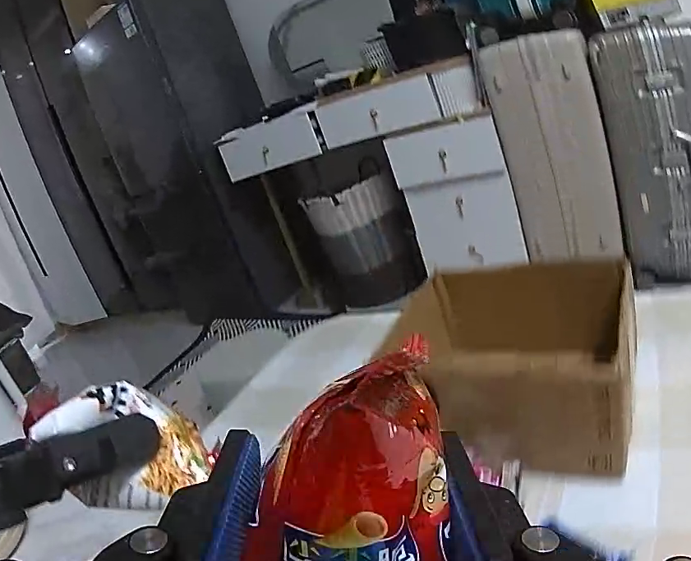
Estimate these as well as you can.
1. Is the surface at (234, 120) located more distant from the camera compared to the shiny red bag at pixel (360, 492)? Yes or no?
Yes
2. Give the depth of the surface at (668, 26) relative to the camera. In feet, please.
3.7 ft
3. Give me the range from the camera to the surface at (5, 281). In feet, please.
10.7 ft
4. Tell me the distance from the viewpoint to the surface at (361, 119). In feet, please.
5.7 ft
5. Tell me which of the surface at (495, 125) and the surface at (34, 126) is more distant from the lens.
The surface at (34, 126)
6. Estimate depth: the surface at (364, 85). In feet, please.
5.6 ft
